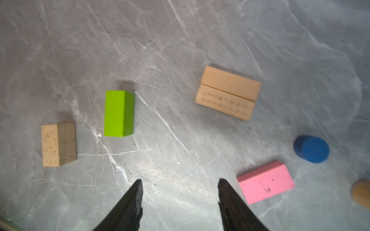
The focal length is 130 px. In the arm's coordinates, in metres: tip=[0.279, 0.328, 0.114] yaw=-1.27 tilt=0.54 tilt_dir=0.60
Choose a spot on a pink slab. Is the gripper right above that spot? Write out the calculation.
Pink slab: at (266, 182)
Where the gripper would land: (191, 151)
Error right in the picture ≈ 0.096 m
Error up in the picture ≈ -0.031 m
Picture right, in the arm's axes = (cos(yaw), sin(yaw)) = (cos(-1.27), sin(-1.27)) = (0.296, -0.955)
Picture up, in the arm's axes = (-sin(yaw), cos(yaw)) = (0.955, 0.296)
Move = error right × picture right + error up × picture up = 0.096 × (0.296, -0.955) + (-0.031) × (0.955, 0.296) = (-0.001, -0.101) m
New position = tip + move = (0.279, 0.328) + (-0.001, -0.101) = (0.278, 0.227) m
Length of the move = √((-0.001)² + (-0.101)²) = 0.101 m
Lined up (within 0.02 m)? 0.101 ≥ 0.02, so no
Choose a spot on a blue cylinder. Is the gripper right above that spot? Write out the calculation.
Blue cylinder: at (312, 148)
Where the gripper would land: (191, 151)
Error right in the picture ≈ 0.148 m
Error up in the picture ≈ 0.011 m
Picture right, in the arm's axes = (cos(yaw), sin(yaw)) = (cos(-1.27), sin(-1.27)) = (0.296, -0.955)
Picture up, in the arm's axes = (-sin(yaw), cos(yaw)) = (0.955, 0.296)
Move = error right × picture right + error up × picture up = 0.148 × (0.296, -0.955) + 0.011 × (0.955, 0.296) = (0.054, -0.138) m
New position = tip + move = (0.279, 0.328) + (0.054, -0.138) = (0.333, 0.190) m
Length of the move = √(0.054² + (-0.138)²) = 0.148 m
Lined up (within 0.02 m)? 0.148 ≥ 0.02, so no
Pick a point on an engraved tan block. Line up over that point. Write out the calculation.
Engraved tan block: at (227, 93)
Where the gripper would land: (191, 151)
Error right in the picture ≈ 0.051 m
Error up in the picture ≈ 0.076 m
Picture right, in the arm's axes = (cos(yaw), sin(yaw)) = (cos(-1.27), sin(-1.27)) = (0.296, -0.955)
Picture up, in the arm's axes = (-sin(yaw), cos(yaw)) = (0.955, 0.296)
Move = error right × picture right + error up × picture up = 0.051 × (0.296, -0.955) + 0.076 × (0.955, 0.296) = (0.088, -0.026) m
New position = tip + move = (0.279, 0.328) + (0.088, -0.026) = (0.367, 0.302) m
Length of the move = √(0.088² + (-0.026)²) = 0.092 m
Lined up to begin with (within 0.02 m)? 0.092 ≥ 0.02, so no
